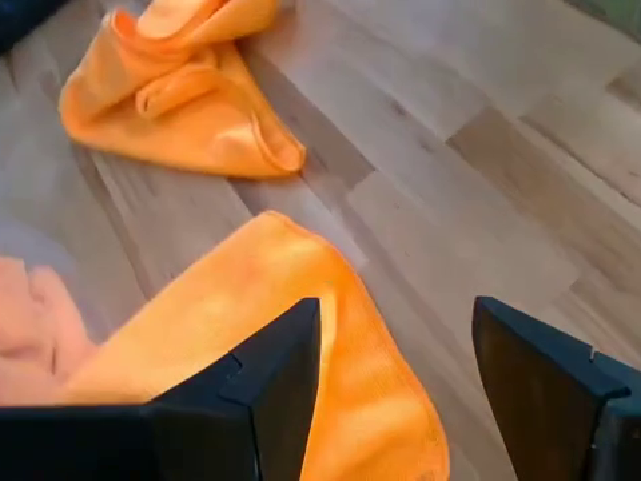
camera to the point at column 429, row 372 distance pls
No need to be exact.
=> 0.23 meters
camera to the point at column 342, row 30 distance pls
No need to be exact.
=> 0.35 meters
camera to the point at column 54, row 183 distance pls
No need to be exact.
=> 0.42 meters
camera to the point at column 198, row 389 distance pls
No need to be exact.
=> 0.06 meters
